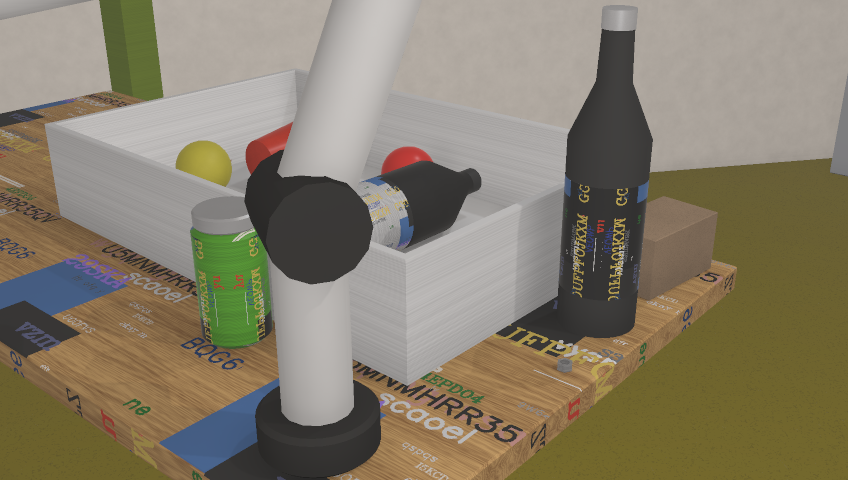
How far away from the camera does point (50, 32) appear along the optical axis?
3106mm

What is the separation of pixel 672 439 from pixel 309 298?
1658 millimetres

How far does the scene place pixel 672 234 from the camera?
926 millimetres

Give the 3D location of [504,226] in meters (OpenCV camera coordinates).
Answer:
(0.074, -0.012, 0.838)

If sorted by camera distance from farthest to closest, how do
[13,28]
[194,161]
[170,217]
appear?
[13,28] → [194,161] → [170,217]

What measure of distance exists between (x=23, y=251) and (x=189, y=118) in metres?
0.303

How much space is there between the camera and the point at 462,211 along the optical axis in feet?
3.797

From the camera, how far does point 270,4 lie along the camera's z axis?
126.95 inches

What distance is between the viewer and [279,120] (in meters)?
1.376

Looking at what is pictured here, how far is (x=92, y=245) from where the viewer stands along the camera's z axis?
1.071 meters

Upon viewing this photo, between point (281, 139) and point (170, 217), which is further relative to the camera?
point (281, 139)

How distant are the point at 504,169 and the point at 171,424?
0.570 m

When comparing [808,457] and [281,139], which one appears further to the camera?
[808,457]

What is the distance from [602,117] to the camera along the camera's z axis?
79.4 cm

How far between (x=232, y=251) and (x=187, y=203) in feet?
0.541

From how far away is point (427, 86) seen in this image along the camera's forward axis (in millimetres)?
3463

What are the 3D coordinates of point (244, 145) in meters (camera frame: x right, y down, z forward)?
(-0.263, -0.139, 1.339)
